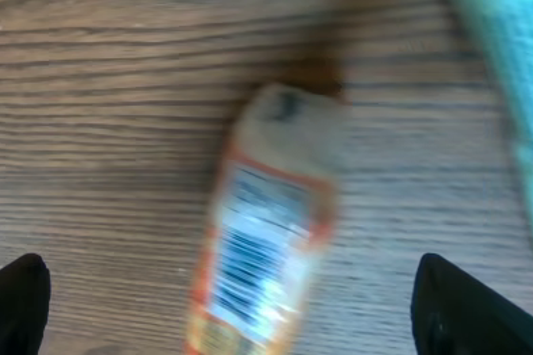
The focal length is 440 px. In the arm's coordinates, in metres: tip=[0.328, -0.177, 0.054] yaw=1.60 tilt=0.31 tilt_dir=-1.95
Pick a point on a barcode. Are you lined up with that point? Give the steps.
Barcode: pixel (251, 255)
Spot straight below the gripper: (253, 205)
Offset right in the image ~ 0.001 m
Offset up in the image ~ -0.015 m
Image right, in the arm's axes = (cos(yaw), sin(yaw)) = (cos(1.60), sin(1.60)) = (-0.029, 1.000)
Image up, in the arm's axes = (-sin(yaw), cos(yaw)) = (-1.000, -0.029)
Move = offset right * image right + offset up * image up = 0.001 * (-0.029, 1.000) + (-0.015) * (-1.000, -0.029) = (0.015, 0.001) m
Target = tip + move = (0.328, -0.177) + (0.015, 0.001) = (0.343, -0.176) m
Distance to move = sqrt(0.015**2 + 0.001**2) = 0.015 m
Lined up (within 0.02 m)? 0.015 < 0.02, so yes
